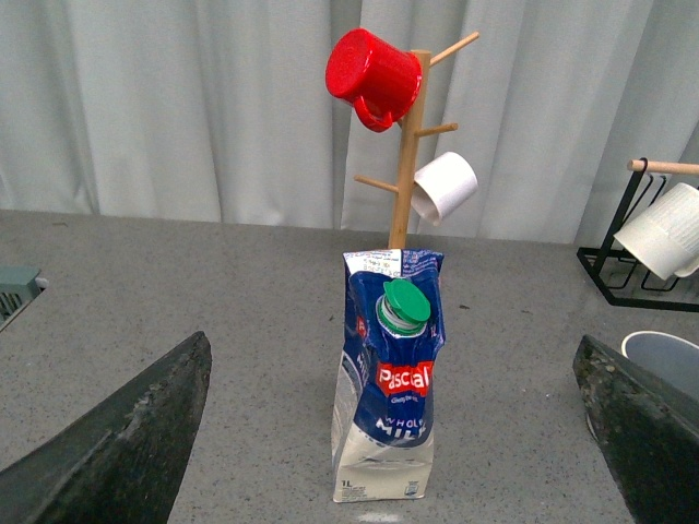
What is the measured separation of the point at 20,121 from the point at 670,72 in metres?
0.920

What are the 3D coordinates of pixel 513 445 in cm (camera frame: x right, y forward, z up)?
(15.1, 39.7, -16.2)

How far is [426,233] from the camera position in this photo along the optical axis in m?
0.719

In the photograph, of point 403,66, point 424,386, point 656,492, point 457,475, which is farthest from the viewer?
point 403,66

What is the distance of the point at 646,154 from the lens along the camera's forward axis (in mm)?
644

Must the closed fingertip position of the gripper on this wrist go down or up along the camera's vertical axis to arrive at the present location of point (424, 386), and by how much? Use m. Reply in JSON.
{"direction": "down", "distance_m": 0.048}

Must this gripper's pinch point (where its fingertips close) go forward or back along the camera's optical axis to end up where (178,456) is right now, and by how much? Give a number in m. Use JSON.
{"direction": "back", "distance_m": 0.017}

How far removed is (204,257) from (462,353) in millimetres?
379

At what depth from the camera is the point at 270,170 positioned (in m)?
0.669

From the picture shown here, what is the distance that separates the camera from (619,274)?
63.8 cm

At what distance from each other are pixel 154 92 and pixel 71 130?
6.50 inches

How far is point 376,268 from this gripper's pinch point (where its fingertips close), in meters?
0.173

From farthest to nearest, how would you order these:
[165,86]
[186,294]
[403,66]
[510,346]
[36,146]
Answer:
[36,146]
[165,86]
[186,294]
[510,346]
[403,66]

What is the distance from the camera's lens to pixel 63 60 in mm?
600

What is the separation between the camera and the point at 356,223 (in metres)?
0.710

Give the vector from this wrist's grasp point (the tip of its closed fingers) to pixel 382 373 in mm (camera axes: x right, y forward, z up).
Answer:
(8, 142, -40)

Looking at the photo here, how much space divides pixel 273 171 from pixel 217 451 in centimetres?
42.5

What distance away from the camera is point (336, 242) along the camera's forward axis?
2.231ft

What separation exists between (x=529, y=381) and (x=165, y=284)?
45.7cm

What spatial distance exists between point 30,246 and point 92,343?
0.266 m

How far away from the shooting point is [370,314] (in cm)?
25.2

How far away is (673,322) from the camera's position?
1.857 feet

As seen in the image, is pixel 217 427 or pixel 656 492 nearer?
pixel 656 492

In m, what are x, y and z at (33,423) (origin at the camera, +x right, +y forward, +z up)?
(-0.284, 0.389, -0.138)

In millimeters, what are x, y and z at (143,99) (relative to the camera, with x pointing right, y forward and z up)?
(-290, 609, 238)
